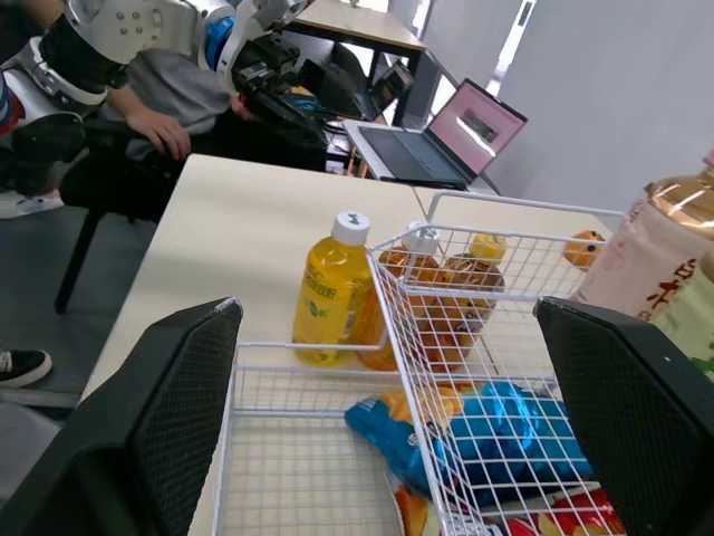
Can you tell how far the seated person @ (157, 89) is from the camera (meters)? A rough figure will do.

1.04 m

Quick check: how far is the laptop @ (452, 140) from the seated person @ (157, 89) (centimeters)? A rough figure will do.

78 cm

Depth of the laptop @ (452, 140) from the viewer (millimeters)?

1250 mm

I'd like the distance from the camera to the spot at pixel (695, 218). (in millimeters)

209 mm

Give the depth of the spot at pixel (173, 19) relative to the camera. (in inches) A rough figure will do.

14 in

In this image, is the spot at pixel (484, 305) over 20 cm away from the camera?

yes

